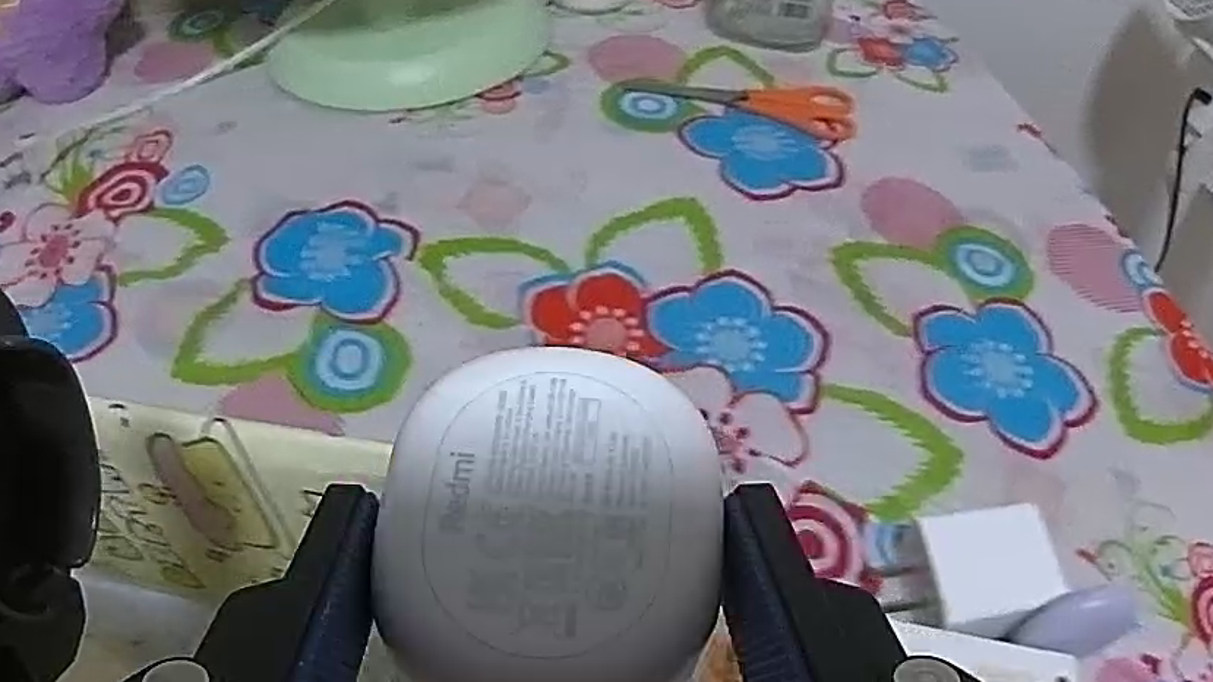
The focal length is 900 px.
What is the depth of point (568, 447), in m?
0.112
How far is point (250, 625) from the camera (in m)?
0.086
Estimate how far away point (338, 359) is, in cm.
34.2
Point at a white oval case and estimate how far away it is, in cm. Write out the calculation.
Location: (549, 546)
Opposite edges: (373, 538), (721, 550)
Span in pixels = √((721 - 373)² + (550 - 538)²) = 348 px
True span ≈ 4.3 cm
Depth = focal length × true span / span in pixels = 900 × 4.3 / 348 = 11.1 cm
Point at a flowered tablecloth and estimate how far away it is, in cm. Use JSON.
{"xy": [703, 215], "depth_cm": 40.4}
